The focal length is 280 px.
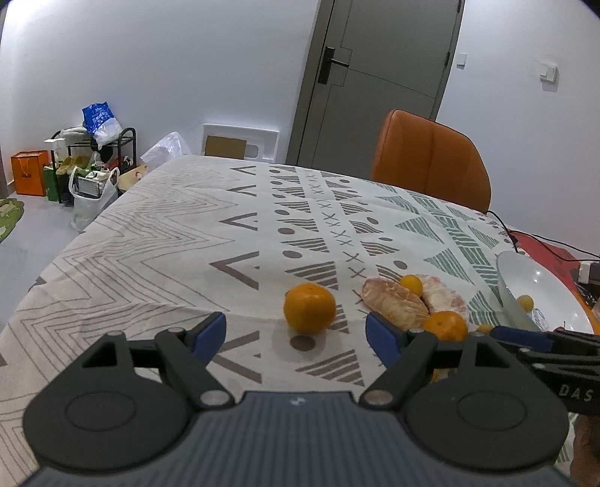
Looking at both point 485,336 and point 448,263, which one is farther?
point 448,263

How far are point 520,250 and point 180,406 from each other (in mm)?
590

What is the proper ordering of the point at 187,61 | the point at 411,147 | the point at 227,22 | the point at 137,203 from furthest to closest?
the point at 187,61
the point at 227,22
the point at 411,147
the point at 137,203

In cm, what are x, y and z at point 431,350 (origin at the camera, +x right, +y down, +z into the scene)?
(4.5, 3.4, 8.2)

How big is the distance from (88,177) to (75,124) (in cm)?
61.8

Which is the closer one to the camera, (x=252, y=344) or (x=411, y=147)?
(x=252, y=344)

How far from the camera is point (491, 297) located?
284mm

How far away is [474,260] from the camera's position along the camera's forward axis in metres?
0.352

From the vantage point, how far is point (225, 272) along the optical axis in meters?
0.231

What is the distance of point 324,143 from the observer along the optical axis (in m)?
1.618

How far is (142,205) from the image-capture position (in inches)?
11.70

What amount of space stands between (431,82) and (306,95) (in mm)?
814

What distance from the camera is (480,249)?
38.4 centimetres

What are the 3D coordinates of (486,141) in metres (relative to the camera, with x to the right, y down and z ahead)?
(0.956, -0.550, 1.086)

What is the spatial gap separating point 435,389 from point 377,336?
0.065 m

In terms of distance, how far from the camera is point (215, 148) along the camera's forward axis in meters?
1.529

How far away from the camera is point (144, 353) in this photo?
0.084 m
